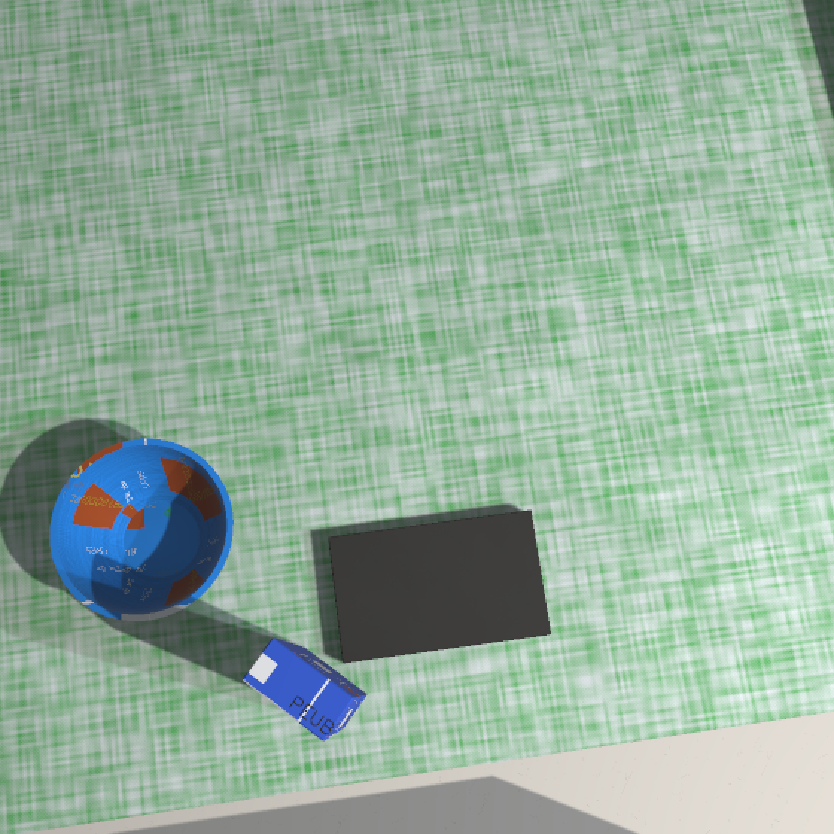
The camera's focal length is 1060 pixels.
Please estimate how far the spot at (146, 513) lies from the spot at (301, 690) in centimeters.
About 27.8 centimeters
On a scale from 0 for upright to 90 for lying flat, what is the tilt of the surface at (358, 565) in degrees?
About 90°
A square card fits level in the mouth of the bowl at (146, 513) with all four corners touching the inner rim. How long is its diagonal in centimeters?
About 12.5 centimeters
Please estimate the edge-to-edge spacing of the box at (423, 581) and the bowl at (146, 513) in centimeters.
About 7.6 centimeters
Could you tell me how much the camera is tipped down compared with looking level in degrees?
About 76°
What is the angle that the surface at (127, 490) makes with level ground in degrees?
About 56°
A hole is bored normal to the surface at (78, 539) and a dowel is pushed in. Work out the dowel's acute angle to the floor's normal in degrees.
About 64°
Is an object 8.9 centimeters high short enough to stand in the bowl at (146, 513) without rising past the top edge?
No
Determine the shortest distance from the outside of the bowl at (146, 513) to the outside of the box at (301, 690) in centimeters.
About 7.5 centimeters
